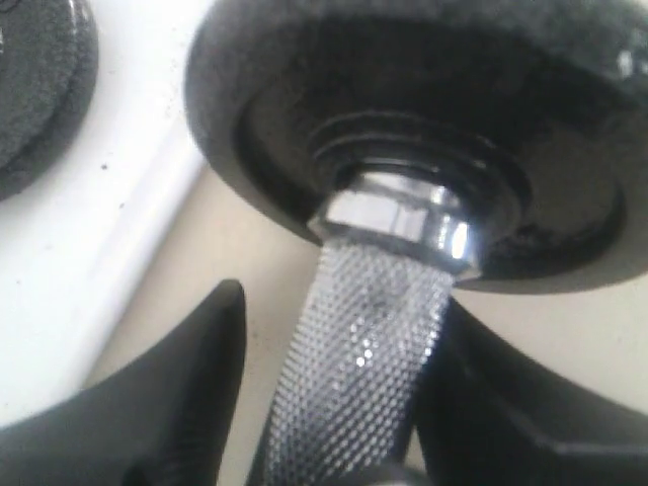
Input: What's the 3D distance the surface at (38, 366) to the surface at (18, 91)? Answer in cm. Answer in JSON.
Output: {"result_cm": 7.3}
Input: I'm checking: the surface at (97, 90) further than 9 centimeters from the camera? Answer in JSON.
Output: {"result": true}
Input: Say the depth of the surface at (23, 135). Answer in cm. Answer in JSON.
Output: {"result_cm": 13.2}
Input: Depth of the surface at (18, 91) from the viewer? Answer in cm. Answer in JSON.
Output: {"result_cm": 13.4}
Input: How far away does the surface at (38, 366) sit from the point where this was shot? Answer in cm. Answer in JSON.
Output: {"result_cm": 13.3}
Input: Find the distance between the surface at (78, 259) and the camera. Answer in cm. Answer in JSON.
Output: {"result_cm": 13.9}
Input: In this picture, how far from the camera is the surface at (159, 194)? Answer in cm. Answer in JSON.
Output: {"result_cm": 14.1}
